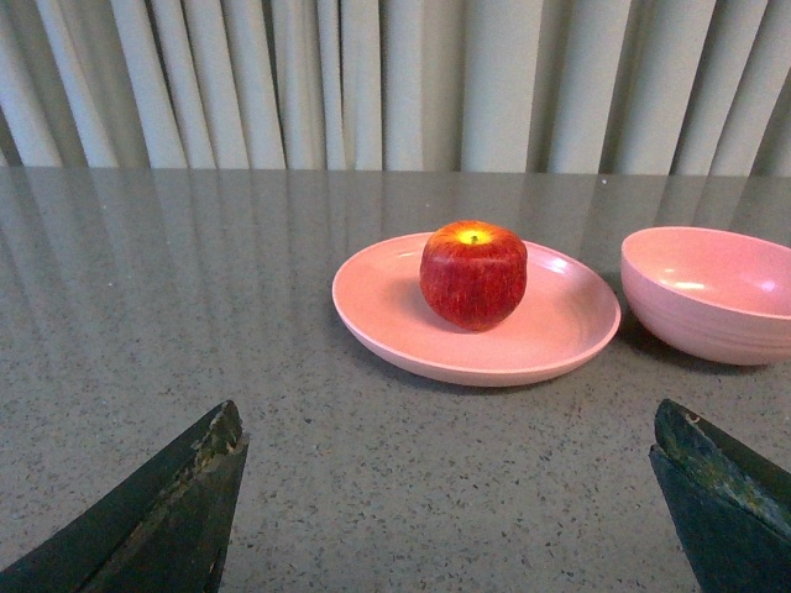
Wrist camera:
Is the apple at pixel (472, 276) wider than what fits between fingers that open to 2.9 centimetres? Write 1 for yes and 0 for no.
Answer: 1
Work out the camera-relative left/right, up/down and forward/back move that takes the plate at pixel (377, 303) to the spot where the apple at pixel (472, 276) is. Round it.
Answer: 6 centimetres right, 2 centimetres up, 6 centimetres back
